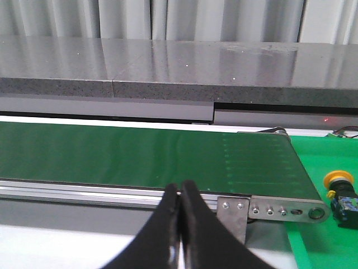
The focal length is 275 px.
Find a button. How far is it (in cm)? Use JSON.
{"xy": [341, 192], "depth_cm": 36.2}
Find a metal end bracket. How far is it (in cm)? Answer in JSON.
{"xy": [279, 209], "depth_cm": 29.0}
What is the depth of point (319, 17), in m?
1.05
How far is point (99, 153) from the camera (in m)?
0.37
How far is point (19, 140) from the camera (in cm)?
40.3
